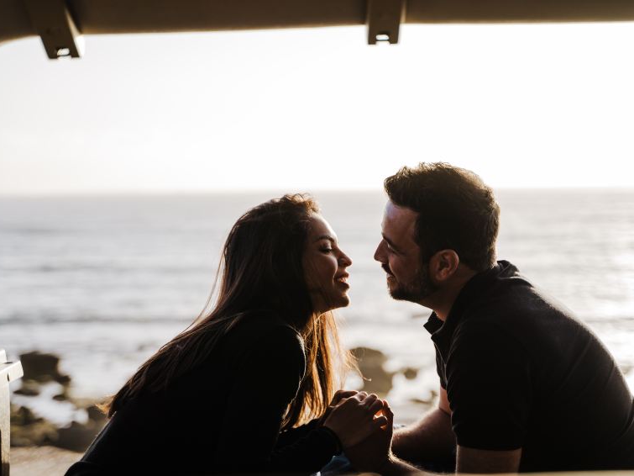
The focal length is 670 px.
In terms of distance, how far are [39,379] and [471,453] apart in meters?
7.82

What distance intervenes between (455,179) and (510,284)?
16.9 inches

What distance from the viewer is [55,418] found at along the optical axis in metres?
7.14

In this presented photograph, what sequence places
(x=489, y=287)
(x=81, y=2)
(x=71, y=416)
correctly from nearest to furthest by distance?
1. (x=81, y=2)
2. (x=489, y=287)
3. (x=71, y=416)

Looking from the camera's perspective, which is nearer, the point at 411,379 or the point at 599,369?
the point at 599,369

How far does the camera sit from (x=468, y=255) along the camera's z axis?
7.64 ft

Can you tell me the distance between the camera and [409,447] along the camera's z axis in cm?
278

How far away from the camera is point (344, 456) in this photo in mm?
2568

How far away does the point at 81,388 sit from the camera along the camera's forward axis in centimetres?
1000

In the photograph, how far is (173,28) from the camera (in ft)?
6.06

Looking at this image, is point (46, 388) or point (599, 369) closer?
point (599, 369)

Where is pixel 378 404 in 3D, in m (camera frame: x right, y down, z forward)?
(0.21, 0.58, 2.32)

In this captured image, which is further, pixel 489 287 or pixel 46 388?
pixel 46 388

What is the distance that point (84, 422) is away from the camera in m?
6.38

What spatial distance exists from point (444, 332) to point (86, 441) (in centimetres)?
440

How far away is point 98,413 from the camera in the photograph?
24.0 feet

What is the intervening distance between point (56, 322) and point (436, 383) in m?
10.4

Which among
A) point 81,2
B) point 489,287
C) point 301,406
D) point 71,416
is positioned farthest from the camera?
point 71,416

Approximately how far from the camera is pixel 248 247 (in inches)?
94.0

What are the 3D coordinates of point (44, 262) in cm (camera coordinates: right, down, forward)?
(-1066, 97, 2627)

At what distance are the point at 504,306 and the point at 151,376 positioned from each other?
110cm

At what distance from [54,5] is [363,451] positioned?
1663 millimetres

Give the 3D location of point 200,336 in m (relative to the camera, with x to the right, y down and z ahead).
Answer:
(-0.37, 0.31, 2.11)
